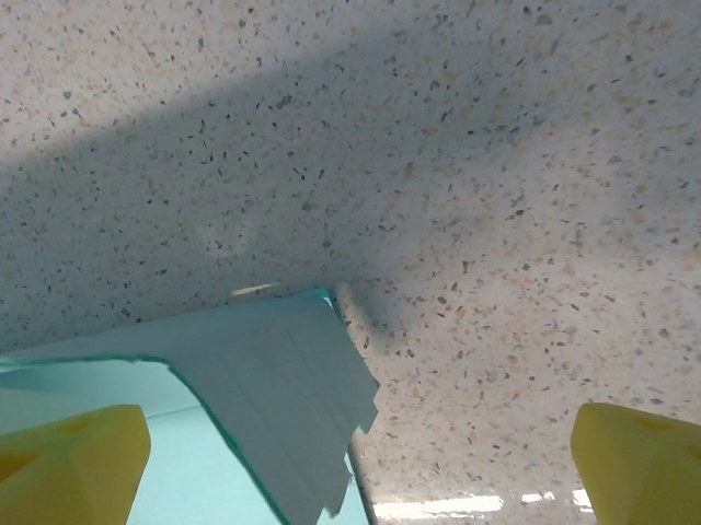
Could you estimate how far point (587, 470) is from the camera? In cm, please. 8.9 cm
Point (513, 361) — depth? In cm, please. 16.1 cm
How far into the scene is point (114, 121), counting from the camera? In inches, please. 7.6 in
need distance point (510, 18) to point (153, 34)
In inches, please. 5.9 in
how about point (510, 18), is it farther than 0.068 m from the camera yes
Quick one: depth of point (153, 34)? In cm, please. 18.7 cm
